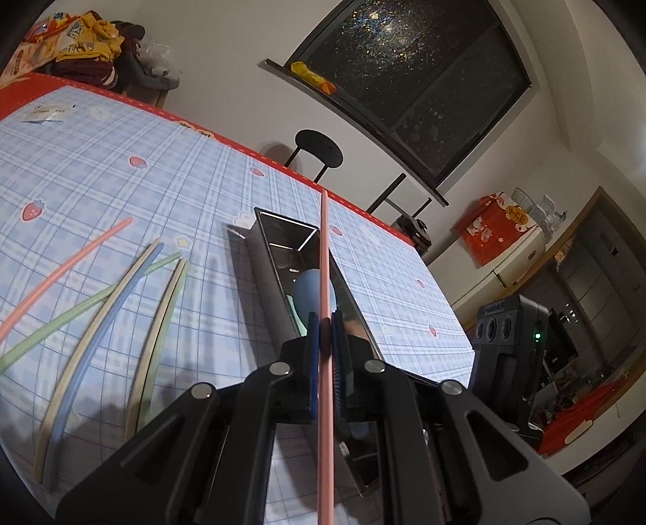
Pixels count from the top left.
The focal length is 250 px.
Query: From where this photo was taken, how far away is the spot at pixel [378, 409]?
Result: Around 2.6 inches.
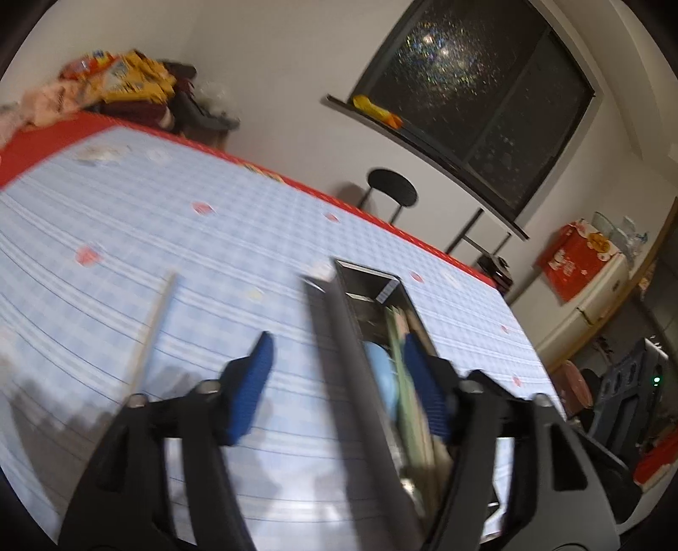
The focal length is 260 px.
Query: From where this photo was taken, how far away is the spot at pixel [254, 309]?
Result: Around 8.8 inches.
